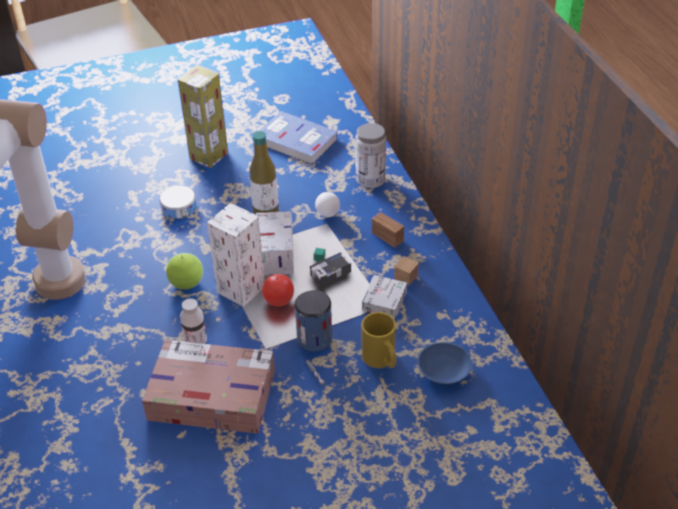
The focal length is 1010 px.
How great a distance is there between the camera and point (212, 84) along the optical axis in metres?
2.365

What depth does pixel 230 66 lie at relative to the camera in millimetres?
2822

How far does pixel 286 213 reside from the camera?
7.364 feet

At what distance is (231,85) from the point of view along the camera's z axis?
2754 millimetres

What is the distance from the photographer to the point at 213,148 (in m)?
2.466

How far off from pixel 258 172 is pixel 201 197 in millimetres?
231

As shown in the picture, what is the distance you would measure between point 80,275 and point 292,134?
0.670 meters

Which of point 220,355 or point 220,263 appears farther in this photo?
point 220,263

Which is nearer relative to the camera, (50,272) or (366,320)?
(366,320)

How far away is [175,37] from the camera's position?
4.398 metres

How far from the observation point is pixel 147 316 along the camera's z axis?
2.125 metres

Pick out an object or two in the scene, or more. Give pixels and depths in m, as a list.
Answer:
- block (387, 229): 2.249 m
- can (313, 321): 1.975 m

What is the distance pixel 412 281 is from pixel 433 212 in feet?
2.662

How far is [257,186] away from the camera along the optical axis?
89.03 inches

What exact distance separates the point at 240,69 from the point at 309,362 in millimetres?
1104

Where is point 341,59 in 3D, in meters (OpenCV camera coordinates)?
(0.009, -0.818, 4.243)

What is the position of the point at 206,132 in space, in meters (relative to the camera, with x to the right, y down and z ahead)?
(-0.318, -0.291, 2.417)
